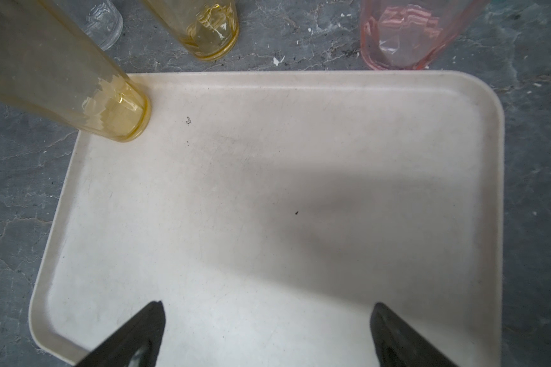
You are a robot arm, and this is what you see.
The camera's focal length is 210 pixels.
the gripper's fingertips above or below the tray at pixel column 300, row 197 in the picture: below
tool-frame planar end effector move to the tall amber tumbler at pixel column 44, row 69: 151 mm to the left, then 91 mm up
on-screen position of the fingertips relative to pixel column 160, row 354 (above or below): above
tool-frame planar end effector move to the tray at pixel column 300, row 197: 29 mm to the right, then 3 mm up
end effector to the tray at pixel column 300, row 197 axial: 95 mm
